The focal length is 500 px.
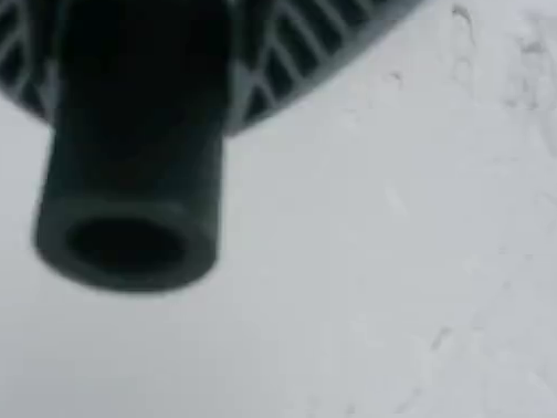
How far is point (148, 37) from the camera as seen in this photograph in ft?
0.208

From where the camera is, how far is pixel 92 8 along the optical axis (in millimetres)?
65

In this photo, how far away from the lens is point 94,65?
6.2 centimetres

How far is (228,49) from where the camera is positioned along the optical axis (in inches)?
2.75

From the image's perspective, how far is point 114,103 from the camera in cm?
6.0
